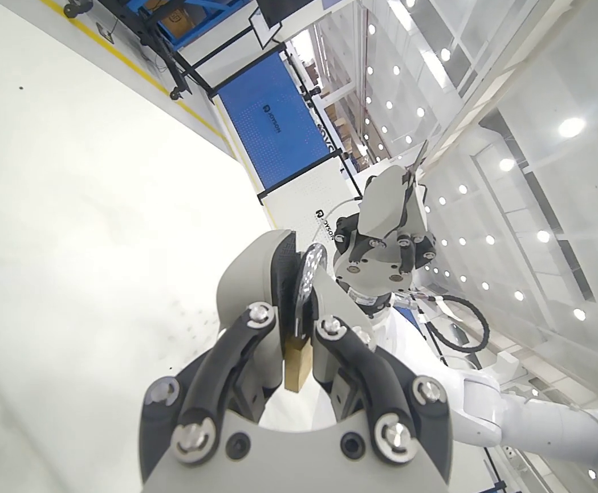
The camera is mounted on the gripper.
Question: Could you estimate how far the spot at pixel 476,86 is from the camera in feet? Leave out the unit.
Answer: 11.8

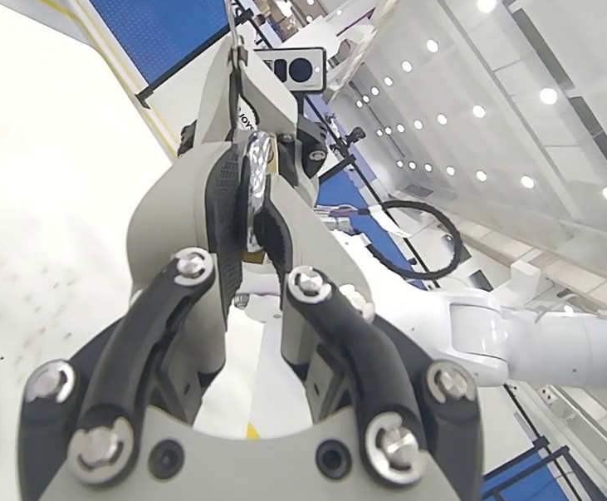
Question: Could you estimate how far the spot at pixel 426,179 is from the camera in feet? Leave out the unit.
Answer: 22.1

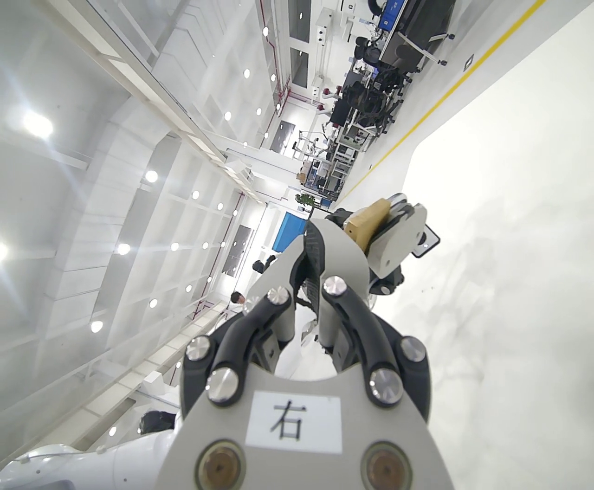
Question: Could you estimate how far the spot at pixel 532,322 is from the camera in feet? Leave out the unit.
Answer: 0.6

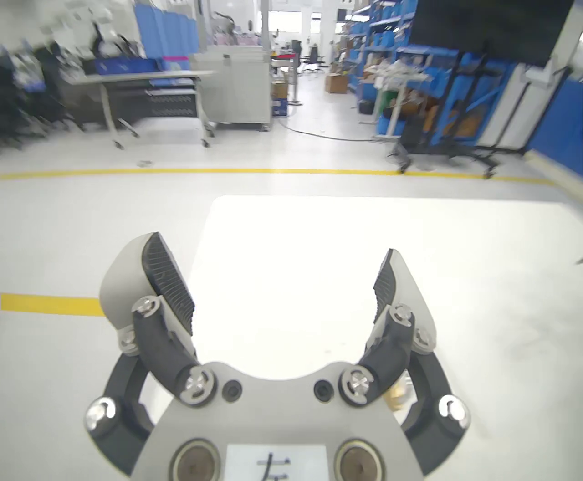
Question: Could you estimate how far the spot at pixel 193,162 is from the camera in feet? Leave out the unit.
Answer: 7.1

